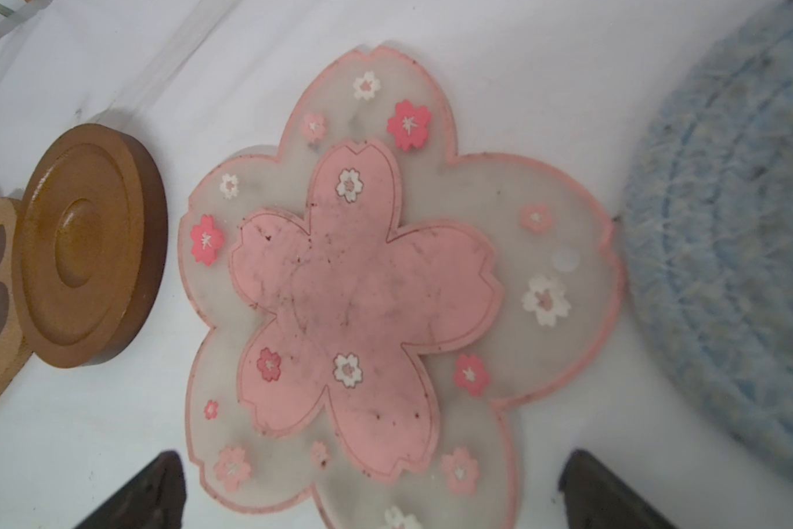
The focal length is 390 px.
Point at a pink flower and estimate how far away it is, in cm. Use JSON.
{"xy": [409, 121], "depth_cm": 12.4}
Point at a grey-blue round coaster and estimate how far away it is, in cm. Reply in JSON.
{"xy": [785, 194], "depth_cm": 8.0}
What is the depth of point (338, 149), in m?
0.134
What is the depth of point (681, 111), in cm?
8.9
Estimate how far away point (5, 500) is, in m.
0.211
